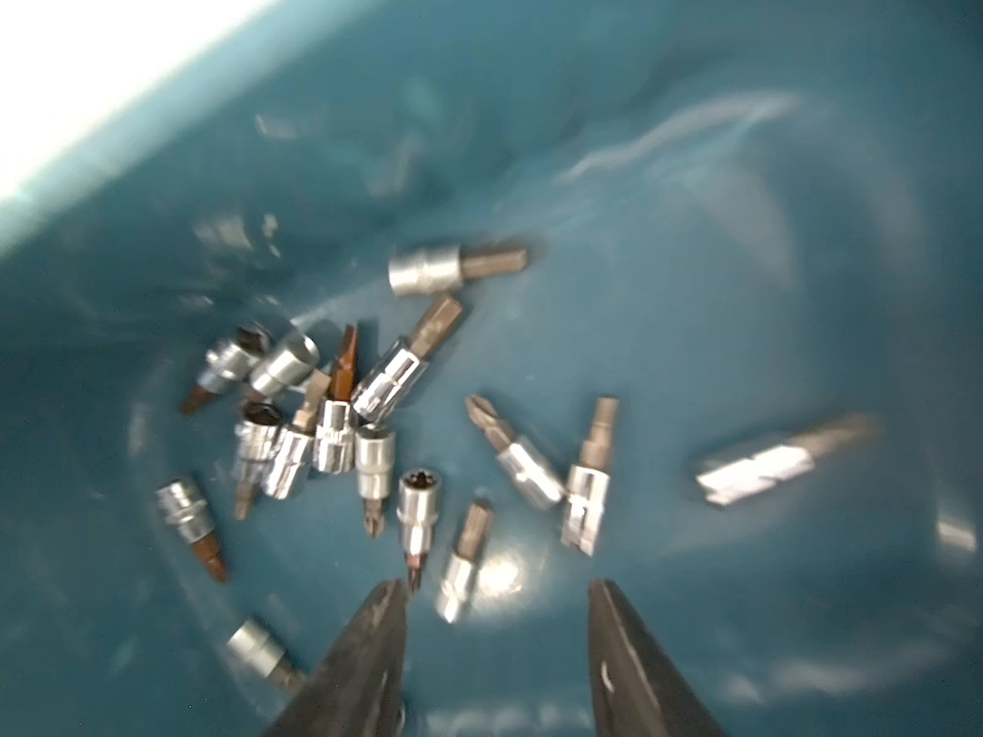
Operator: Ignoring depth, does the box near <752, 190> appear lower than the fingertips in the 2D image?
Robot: No.
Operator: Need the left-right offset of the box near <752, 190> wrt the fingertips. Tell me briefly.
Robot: 5.7 centimeters to the right.
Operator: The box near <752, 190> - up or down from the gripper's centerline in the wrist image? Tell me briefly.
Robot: Should be up.
